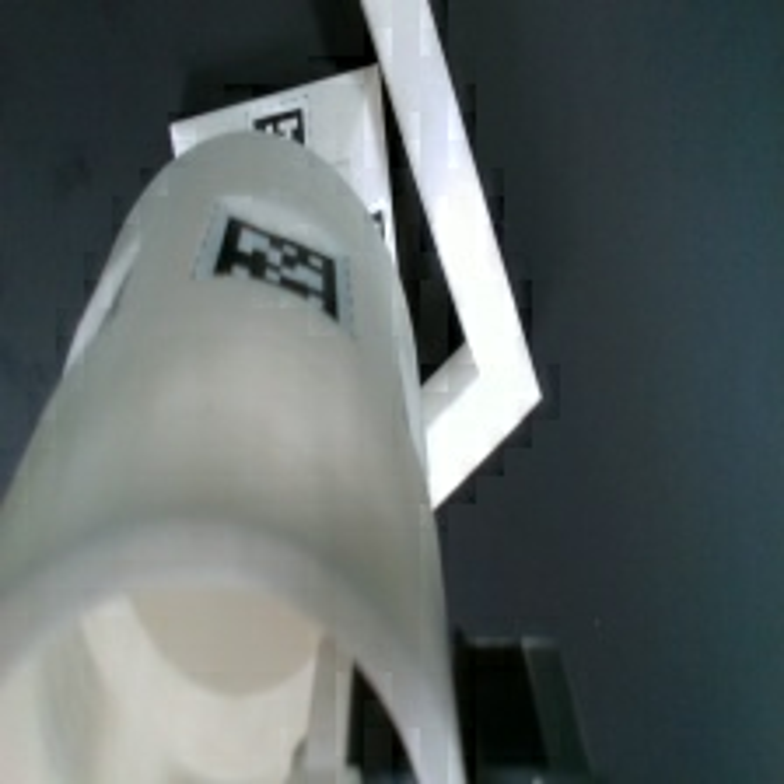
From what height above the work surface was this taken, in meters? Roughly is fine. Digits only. 0.25
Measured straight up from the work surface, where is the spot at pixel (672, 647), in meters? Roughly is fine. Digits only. 0.00
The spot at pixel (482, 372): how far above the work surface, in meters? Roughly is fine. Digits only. 0.03
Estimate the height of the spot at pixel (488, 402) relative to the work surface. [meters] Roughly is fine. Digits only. 0.03
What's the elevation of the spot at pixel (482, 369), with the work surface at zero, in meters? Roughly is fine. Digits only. 0.03
